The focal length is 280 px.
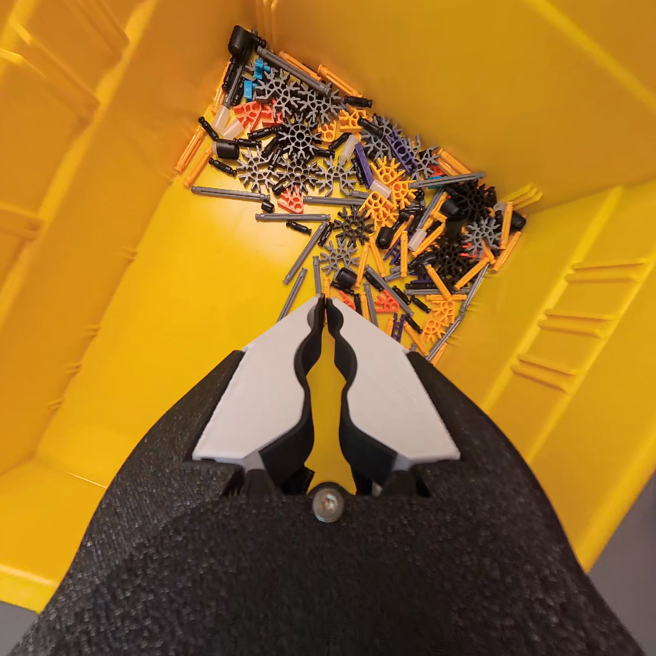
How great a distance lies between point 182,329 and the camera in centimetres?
15.6

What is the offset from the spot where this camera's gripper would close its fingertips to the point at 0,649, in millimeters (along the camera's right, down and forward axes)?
(-203, 214, 18)

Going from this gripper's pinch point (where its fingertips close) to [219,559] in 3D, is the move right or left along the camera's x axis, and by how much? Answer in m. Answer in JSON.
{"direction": "left", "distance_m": 0.018}

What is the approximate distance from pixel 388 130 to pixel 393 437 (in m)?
0.16

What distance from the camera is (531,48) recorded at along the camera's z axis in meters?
0.09

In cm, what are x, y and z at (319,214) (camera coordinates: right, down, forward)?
(-0.5, -6.4, 15.5)

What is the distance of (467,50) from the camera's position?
4.07 inches

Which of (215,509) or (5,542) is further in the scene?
(5,542)

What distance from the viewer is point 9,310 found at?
0.342 ft

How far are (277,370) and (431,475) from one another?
5.1 centimetres

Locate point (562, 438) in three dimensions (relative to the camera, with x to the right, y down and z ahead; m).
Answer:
(0.083, 0.039, 0.097)

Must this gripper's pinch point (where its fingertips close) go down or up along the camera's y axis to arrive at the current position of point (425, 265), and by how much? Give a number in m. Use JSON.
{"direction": "up", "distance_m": 0.021}

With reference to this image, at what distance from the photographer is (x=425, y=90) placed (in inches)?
4.92

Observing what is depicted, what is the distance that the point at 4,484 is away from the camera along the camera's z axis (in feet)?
0.46

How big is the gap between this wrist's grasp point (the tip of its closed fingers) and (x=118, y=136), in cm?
11.2

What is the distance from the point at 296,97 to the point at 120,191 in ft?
0.32

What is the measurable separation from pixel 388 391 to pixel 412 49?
0.14 metres

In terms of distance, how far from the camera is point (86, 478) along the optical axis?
160mm

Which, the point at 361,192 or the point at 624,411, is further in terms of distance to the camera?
the point at 361,192

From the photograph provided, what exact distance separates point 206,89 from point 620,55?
163 mm

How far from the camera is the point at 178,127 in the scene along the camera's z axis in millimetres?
133

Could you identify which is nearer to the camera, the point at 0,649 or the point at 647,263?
the point at 647,263

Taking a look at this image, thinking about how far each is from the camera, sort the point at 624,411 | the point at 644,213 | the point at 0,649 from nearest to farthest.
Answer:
the point at 624,411 < the point at 644,213 < the point at 0,649

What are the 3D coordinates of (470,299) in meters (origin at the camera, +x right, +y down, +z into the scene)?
(0.089, -0.017, 0.171)

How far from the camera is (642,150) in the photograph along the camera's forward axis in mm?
104

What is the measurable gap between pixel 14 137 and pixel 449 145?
173 millimetres

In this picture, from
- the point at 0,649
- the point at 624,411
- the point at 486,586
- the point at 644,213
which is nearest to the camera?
the point at 486,586
